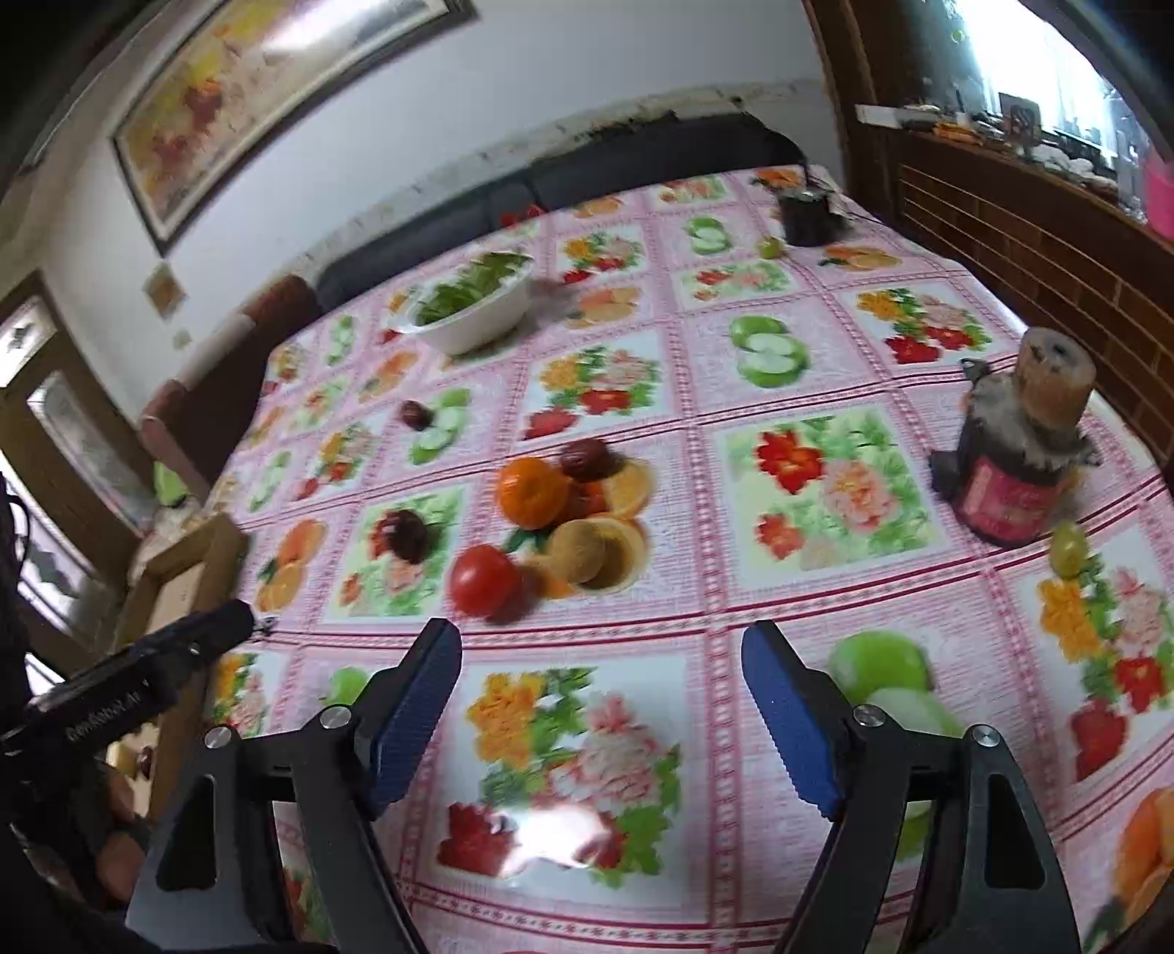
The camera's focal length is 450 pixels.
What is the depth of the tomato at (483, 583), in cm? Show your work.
Actual span ≈ 3.0 cm
Endpoints: (457, 557), (504, 604)
Apparent span = sqrt((504 - 457)^2 + (604 - 557)^2) = 66 px
Depth = focal length * actual span / apparent span = 450 * 3.0 / 66 = 20.5 cm
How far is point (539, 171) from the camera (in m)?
1.19
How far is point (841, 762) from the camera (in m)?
0.06
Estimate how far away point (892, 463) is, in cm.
18.7
